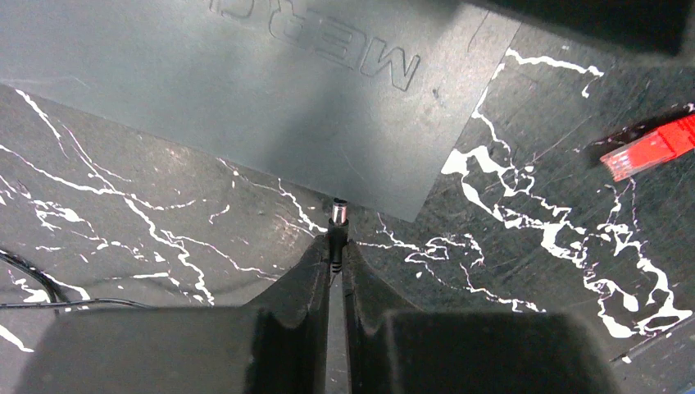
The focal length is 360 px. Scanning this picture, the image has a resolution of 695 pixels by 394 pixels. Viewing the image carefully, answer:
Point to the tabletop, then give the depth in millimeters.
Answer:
[123, 222], 161 millimeters

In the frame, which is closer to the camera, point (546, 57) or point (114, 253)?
point (546, 57)

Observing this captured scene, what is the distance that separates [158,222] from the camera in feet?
0.53

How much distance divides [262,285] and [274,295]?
0.10 metres

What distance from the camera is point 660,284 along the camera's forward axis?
18.7 centimetres

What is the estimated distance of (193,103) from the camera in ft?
0.41

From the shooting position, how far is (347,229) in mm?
145

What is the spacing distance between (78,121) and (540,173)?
0.640 feet

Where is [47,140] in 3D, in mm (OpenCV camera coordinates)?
(-120, -24, 143)

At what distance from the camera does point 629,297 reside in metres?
0.19

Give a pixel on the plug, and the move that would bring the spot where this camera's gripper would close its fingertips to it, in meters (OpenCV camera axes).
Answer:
(338,215), offset (0.001, -0.012, -0.009)

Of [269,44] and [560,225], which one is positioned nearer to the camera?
[269,44]

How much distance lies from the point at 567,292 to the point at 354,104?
0.16 meters

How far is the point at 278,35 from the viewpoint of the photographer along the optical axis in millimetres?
111

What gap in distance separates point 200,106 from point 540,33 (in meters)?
0.13

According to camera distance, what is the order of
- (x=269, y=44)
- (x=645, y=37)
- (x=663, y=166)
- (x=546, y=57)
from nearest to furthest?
(x=645, y=37), (x=269, y=44), (x=546, y=57), (x=663, y=166)

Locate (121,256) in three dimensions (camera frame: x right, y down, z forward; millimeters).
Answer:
(-106, 27, 170)

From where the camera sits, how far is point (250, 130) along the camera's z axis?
126mm

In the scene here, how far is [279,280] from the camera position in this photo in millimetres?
96
